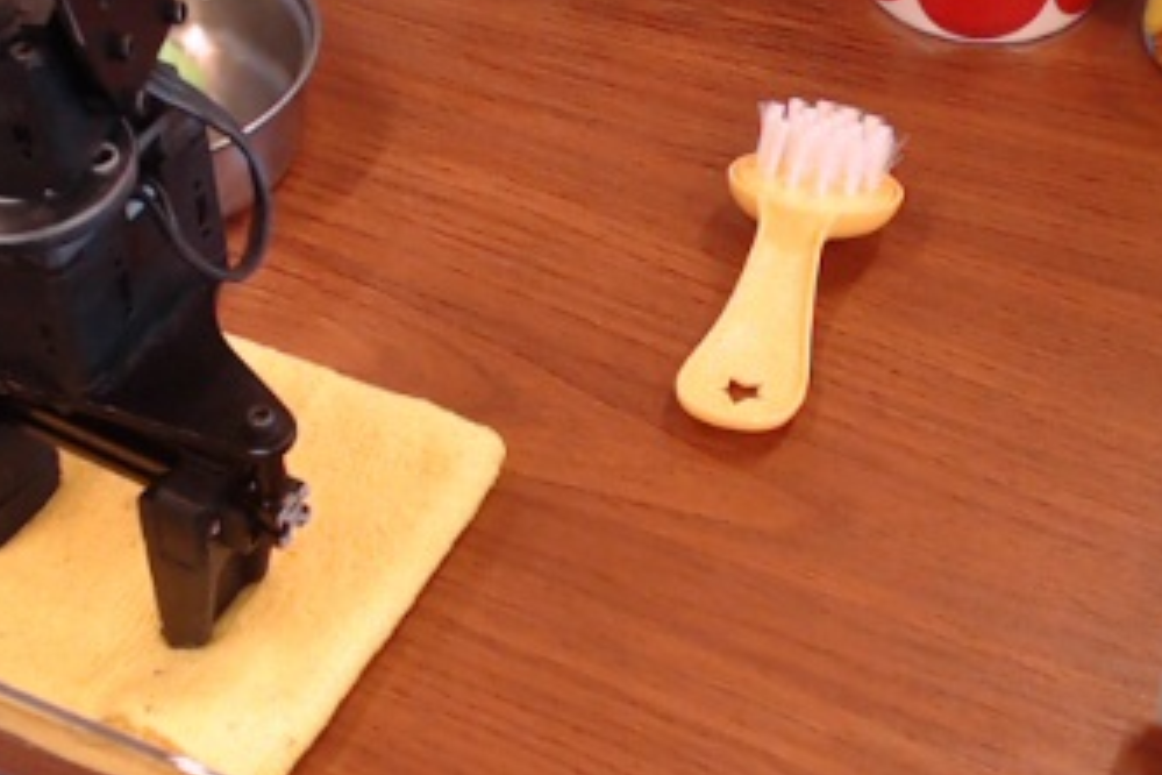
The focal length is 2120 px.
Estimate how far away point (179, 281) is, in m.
0.407
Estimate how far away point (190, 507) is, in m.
0.394
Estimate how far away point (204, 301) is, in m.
0.411
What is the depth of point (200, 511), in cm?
39.4
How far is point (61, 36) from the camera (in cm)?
35.2
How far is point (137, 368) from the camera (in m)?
0.399
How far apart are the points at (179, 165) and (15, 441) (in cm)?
8.6
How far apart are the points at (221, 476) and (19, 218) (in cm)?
6.5
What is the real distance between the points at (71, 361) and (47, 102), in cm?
5.6
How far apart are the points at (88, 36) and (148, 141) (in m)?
0.041
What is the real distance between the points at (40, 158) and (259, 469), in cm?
7.2
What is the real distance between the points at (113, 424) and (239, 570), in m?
0.042
